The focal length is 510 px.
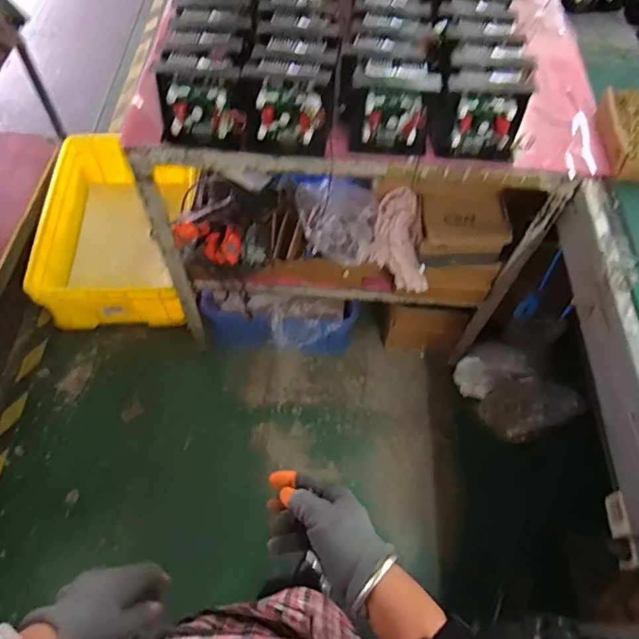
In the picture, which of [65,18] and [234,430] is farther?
[65,18]

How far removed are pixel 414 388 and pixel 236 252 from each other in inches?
25.92

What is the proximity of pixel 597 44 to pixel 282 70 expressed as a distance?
738 millimetres

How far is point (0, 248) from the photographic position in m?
1.46

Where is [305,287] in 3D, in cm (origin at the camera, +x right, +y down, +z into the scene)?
(-3.2, -7.5, 120.6)

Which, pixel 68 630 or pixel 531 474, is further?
pixel 531 474

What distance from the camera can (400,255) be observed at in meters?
1.10

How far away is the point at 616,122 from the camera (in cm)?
86.1

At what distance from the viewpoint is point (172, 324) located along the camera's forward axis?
4.888ft

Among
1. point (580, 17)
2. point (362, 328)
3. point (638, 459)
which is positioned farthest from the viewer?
point (362, 328)

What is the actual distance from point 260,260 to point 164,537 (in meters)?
0.72

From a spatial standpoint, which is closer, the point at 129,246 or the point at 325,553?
the point at 325,553

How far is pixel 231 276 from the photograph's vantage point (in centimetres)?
119.3

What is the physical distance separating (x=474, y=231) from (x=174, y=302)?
2.676ft

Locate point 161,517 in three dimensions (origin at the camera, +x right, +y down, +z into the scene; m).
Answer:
(-0.394, 0.494, 1.284)

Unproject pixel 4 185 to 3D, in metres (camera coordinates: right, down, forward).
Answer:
(-0.942, -0.400, 1.541)

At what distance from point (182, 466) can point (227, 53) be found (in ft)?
3.25

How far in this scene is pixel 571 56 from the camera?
1.02 metres

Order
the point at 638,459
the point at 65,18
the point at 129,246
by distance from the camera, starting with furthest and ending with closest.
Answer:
the point at 65,18 → the point at 129,246 → the point at 638,459

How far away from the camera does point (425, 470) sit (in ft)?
4.47

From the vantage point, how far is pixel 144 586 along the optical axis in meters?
0.48

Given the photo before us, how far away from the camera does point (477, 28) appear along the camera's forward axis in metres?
0.88

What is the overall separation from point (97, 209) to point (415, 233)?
1.16 m
